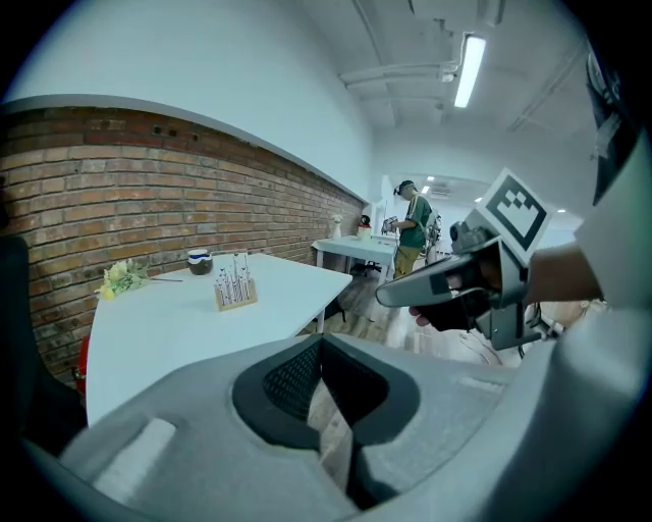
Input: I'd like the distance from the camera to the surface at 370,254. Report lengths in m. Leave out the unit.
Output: 1.39
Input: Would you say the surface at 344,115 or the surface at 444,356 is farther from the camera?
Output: surface at 344,115
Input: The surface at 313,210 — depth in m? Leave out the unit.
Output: 1.53
